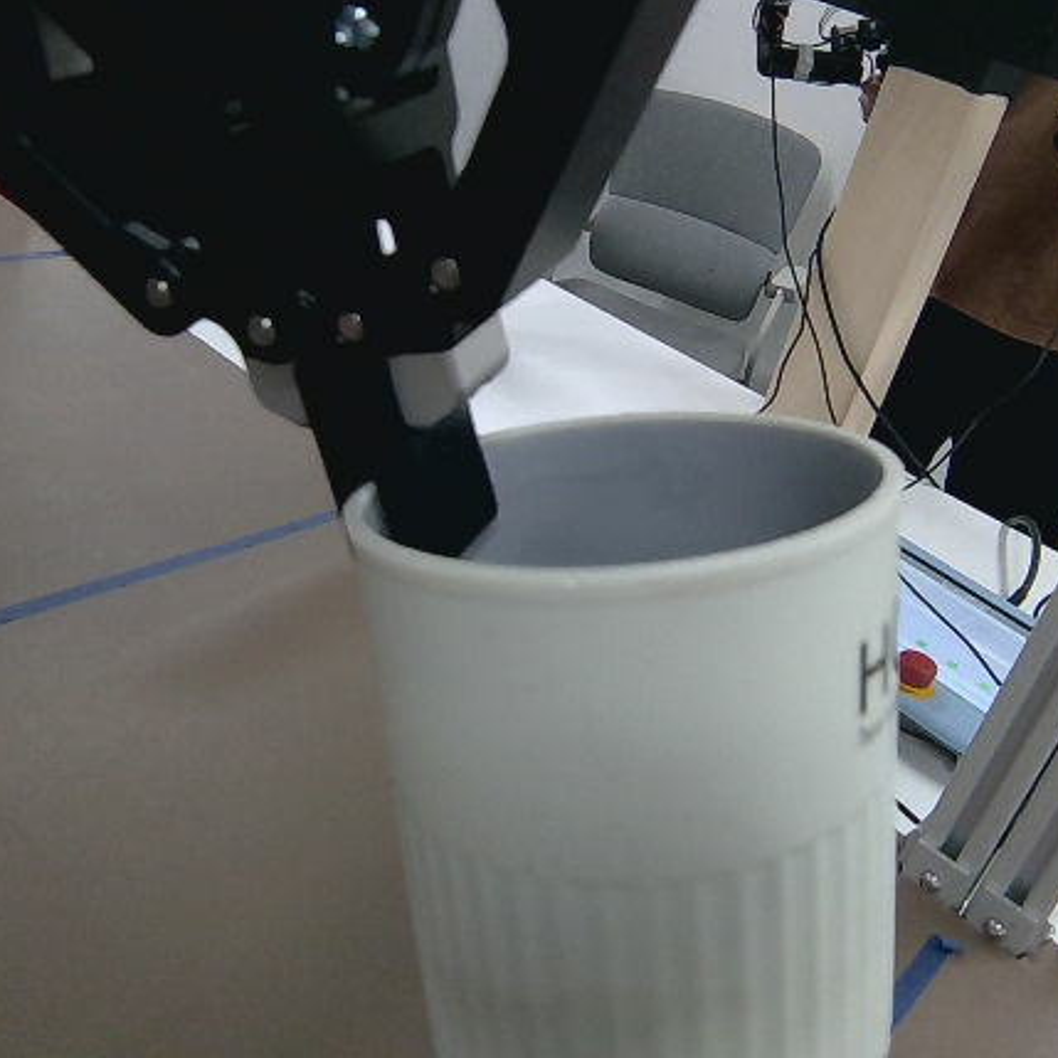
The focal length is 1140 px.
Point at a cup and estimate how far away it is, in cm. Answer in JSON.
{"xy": [642, 689], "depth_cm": 15.4}
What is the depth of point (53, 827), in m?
0.436
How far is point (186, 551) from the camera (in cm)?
61.4
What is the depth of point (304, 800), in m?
0.481
